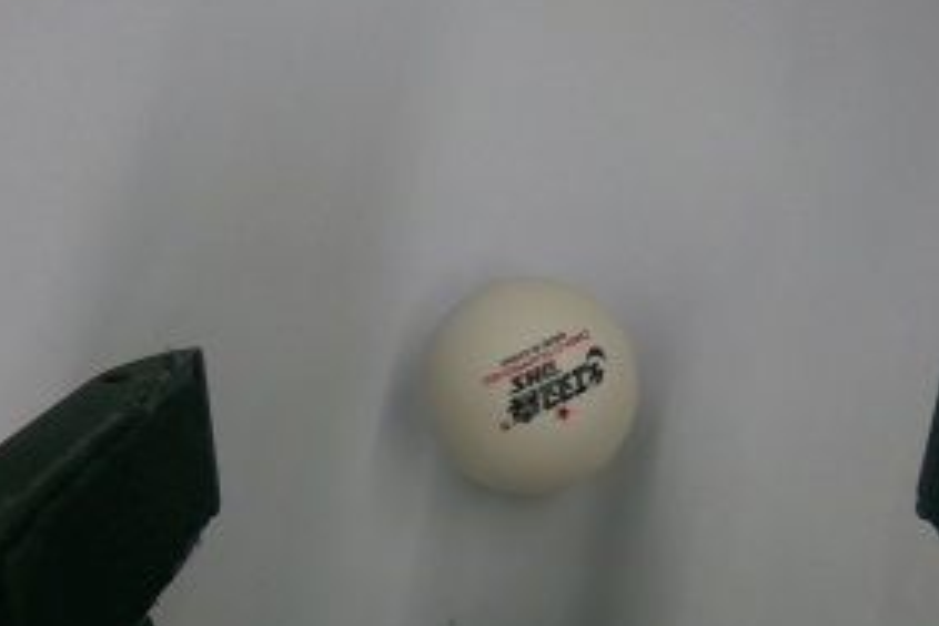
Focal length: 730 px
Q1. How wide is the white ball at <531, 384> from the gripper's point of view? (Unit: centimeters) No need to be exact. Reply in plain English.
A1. Width-wise, the white ball at <531, 384> comes in at 4 cm.

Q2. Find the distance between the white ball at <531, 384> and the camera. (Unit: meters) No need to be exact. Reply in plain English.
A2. The depth of the white ball at <531, 384> is 0.12 m.

